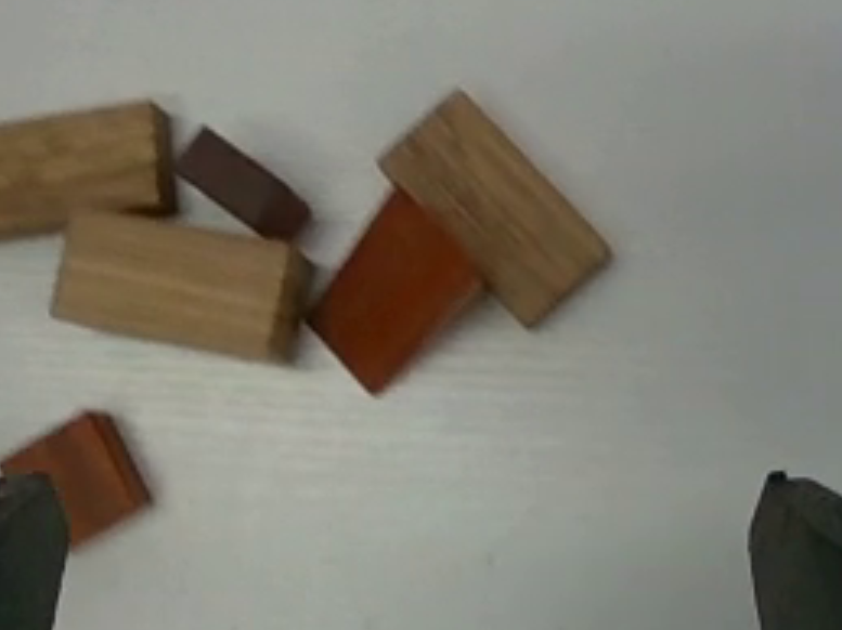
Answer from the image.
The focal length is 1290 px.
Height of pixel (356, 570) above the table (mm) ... 0
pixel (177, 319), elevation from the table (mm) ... 29
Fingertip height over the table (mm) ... 189
